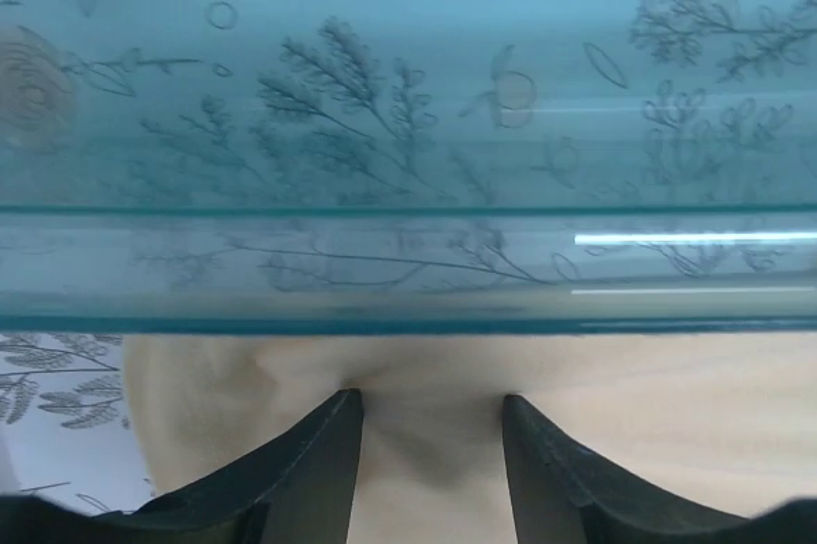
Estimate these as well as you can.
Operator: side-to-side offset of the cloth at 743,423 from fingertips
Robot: 89 millimetres right
